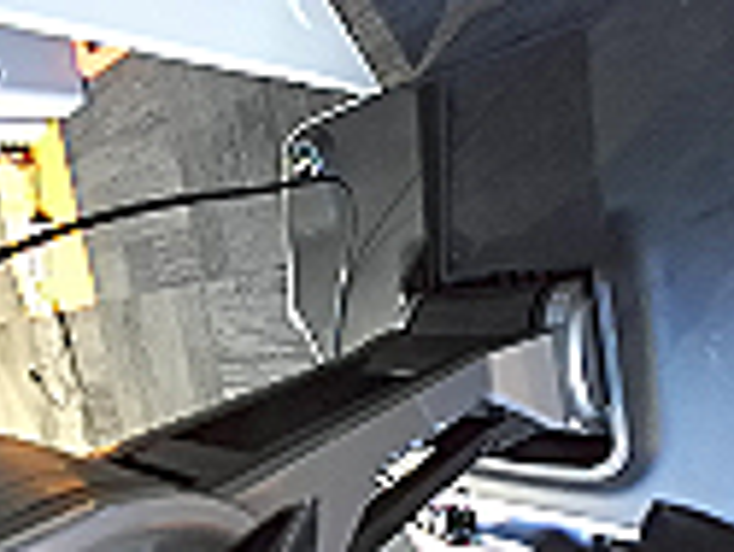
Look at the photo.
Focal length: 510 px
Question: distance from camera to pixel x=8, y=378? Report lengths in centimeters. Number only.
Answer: 235.1

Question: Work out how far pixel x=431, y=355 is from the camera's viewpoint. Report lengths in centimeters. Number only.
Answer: 37.8

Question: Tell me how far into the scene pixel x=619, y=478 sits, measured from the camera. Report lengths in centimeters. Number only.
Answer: 43.9

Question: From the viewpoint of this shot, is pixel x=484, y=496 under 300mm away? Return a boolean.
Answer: False

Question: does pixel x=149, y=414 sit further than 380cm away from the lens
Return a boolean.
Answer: False

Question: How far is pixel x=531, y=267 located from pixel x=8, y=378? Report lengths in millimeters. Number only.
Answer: 2586

